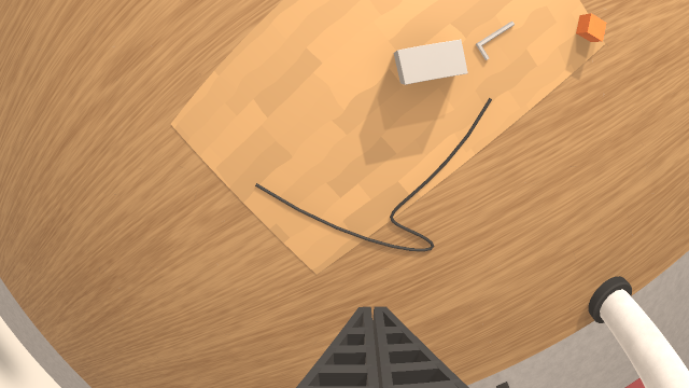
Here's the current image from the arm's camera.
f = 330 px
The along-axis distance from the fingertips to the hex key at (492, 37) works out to 29.1 centimetres.
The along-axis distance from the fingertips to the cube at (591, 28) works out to 26.6 centimetres.
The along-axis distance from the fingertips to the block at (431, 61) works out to 24.8 centimetres.
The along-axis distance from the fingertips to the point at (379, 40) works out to 30.3 centimetres.
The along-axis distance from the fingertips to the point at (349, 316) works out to 24.7 centimetres.
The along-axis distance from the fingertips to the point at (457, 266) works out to 25.1 centimetres.
